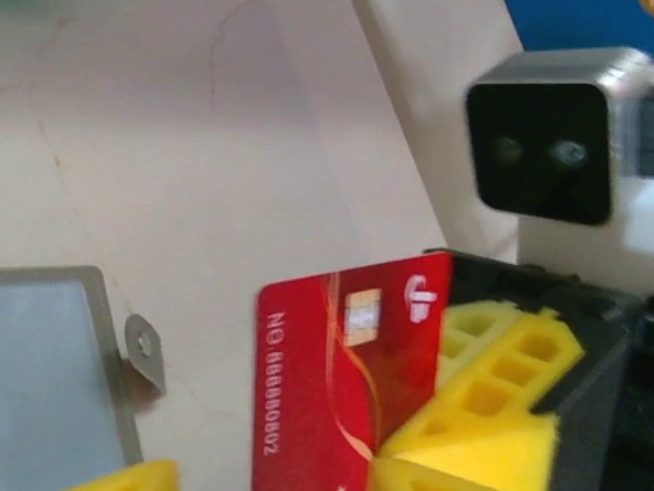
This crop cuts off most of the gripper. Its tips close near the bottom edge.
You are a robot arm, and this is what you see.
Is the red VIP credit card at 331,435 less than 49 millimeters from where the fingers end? yep
